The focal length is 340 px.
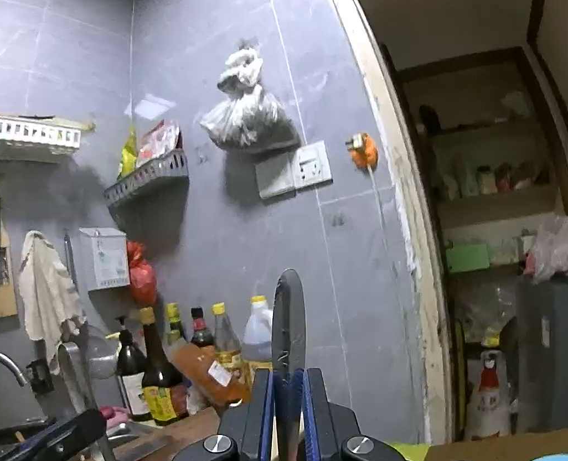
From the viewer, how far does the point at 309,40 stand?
0.735m

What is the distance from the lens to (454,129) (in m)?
1.714

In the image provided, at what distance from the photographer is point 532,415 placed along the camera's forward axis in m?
0.932

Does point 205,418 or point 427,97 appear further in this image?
point 427,97

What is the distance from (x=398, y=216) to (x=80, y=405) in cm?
60.9

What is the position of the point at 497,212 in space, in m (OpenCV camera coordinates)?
(1.188, -0.151, 1.637)

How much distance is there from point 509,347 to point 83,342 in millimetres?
1689

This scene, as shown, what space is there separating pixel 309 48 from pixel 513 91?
1.564 m

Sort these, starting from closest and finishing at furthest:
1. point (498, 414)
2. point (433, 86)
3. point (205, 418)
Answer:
1. point (205, 418)
2. point (498, 414)
3. point (433, 86)

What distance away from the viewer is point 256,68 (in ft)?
2.340

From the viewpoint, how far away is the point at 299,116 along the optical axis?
2.430 feet

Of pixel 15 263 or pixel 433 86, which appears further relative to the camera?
pixel 433 86

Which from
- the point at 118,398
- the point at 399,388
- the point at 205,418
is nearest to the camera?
the point at 205,418

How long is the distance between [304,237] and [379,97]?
34.5 cm

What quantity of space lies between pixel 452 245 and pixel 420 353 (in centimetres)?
134.5

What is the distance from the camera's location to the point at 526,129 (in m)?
1.514

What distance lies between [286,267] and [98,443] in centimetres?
60.8

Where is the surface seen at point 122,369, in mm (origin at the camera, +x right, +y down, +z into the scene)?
(-394, 323, 705)

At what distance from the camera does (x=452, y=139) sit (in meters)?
1.757

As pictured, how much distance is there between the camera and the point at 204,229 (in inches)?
33.93

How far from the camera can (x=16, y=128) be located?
0.582m

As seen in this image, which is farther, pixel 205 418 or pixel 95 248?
pixel 95 248

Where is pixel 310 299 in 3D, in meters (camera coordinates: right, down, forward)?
(0.056, 0.147, 0.715)
